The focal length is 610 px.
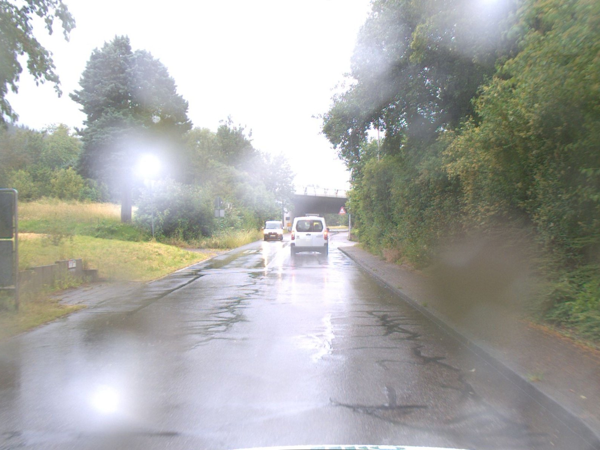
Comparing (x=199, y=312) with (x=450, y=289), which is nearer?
(x=199, y=312)

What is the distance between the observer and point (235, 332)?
871cm

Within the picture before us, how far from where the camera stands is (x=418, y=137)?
2082 centimetres

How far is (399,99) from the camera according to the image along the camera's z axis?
20814mm

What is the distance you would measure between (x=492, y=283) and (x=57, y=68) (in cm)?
946

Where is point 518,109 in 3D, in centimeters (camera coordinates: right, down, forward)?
(350, -177, 958)

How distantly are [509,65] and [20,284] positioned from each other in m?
8.75

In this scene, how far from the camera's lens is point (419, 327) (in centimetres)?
891

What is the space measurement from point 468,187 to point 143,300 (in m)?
7.65

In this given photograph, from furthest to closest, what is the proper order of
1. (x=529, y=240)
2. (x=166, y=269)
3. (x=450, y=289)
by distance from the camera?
(x=166, y=269) → (x=450, y=289) → (x=529, y=240)

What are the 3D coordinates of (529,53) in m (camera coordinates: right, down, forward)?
(2.68, -1.91, 6.94)

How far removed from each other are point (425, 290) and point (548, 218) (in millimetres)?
3663

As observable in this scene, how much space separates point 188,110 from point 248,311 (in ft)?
113

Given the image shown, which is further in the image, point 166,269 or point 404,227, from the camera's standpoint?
point 404,227

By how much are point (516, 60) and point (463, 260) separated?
27.9 ft

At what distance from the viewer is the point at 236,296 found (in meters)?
13.2

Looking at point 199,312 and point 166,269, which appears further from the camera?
point 166,269

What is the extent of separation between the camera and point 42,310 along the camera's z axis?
1136cm

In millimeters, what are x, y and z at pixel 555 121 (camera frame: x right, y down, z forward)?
(3694, -1433, 8612)

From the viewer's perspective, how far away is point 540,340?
23.6ft

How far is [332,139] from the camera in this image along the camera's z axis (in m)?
22.6

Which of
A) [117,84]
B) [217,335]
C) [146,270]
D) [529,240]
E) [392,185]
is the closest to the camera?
[217,335]

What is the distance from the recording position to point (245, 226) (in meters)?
53.2
